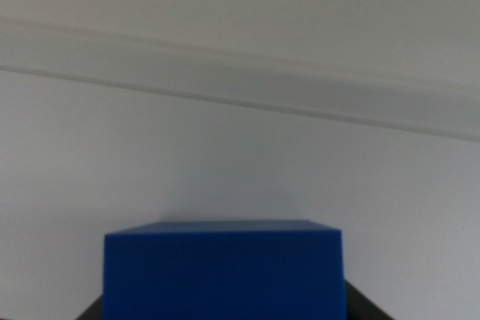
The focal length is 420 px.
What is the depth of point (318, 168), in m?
0.149
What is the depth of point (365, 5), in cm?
15.3
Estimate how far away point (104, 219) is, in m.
0.158
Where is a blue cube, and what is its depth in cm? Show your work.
Position in the image: (224, 270)
Edge pixels: (103, 269), (343, 269)
Size in pixels = 343 - 103 = 240 px
Real size ~ 5.1 cm
Distance from the camera = focal length * real size / size in pixels = 420 * 5.1 / 240 = 8.9 cm
